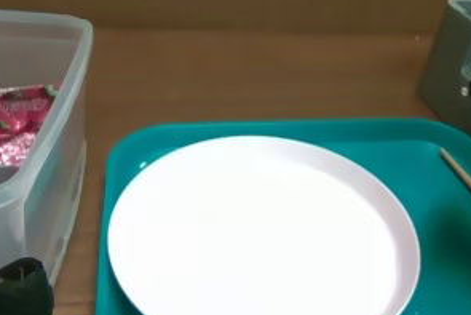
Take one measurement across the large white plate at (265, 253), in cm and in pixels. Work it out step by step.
Physical span ≈ 18.4 cm
Edges: (109, 252), (419, 252)
Span in the image = 419 - 109 = 310 px
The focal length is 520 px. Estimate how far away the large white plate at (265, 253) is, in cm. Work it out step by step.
Depth = focal length · physical span / span in the image = 520 · 18.4 / 310 = 30.9 cm
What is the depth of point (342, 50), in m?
0.627
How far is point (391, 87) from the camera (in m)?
0.561
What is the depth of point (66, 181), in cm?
29.8
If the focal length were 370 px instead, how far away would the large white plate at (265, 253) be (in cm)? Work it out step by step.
Depth = focal length · physical span / span in the image = 370 · 18.4 / 310 = 22.0 cm
